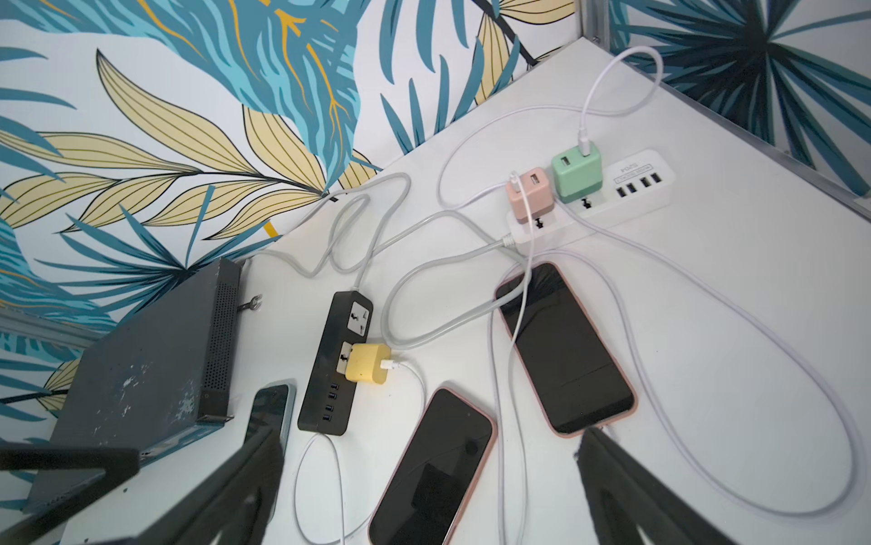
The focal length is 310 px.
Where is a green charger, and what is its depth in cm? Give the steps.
Position in the image: (576, 169)
Endpoints: (572, 148), (584, 196)
Span in pixels = sqrt((584 - 572)^2 + (196 - 148)^2) = 49 px
Actual span ≈ 4.8 cm
Depth = focal length * actual span / span in pixels = 310 * 4.8 / 49 = 30.4 cm
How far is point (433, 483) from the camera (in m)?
0.28
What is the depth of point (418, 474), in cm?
29.3
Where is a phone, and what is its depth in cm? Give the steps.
Position in the image: (422, 504)
Endpoints: (399, 461), (469, 495)
Span in pixels = sqrt((469 - 399)^2 + (495 - 461)^2) = 78 px
Actual span ≈ 7.4 cm
Depth = focal length * actual span / span in pixels = 310 * 7.4 / 78 = 29.4 cm
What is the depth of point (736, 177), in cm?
29.2
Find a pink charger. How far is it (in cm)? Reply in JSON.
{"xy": [536, 182], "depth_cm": 30.6}
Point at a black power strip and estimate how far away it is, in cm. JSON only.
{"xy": [325, 411], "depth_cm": 33.7}
